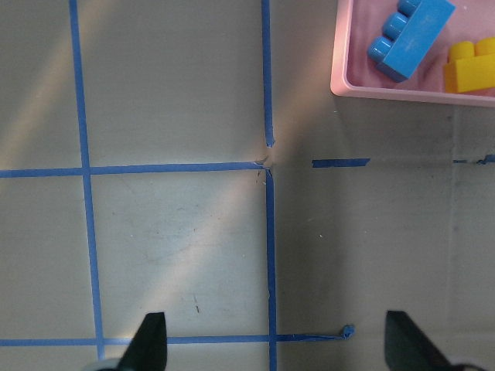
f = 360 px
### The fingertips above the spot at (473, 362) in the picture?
Yes

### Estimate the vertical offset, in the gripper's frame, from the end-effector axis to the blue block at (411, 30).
Up: 21.0cm

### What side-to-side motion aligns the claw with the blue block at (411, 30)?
Right: 17.4cm

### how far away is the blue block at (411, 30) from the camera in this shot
41.1cm

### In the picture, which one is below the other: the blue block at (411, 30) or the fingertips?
The fingertips

